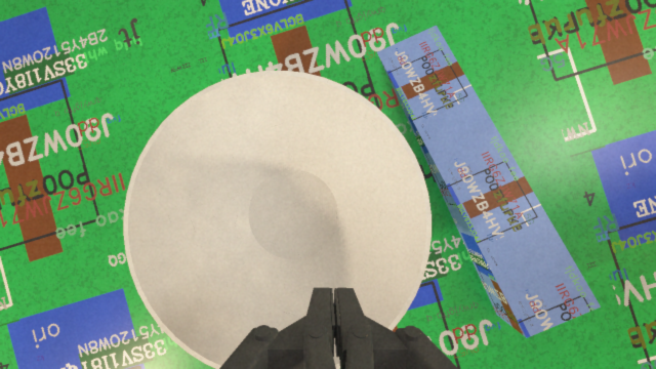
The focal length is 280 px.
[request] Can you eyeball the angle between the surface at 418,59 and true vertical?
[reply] 81°
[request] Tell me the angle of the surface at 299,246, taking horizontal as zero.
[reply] 0°
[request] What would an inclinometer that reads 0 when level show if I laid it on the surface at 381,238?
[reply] 51°
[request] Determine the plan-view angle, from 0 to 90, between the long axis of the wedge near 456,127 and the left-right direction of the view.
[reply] 66°
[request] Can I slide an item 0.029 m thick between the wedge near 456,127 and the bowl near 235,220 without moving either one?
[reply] Yep
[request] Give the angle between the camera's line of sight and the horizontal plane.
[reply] 88°
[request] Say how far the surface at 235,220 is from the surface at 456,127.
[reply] 0.172 m
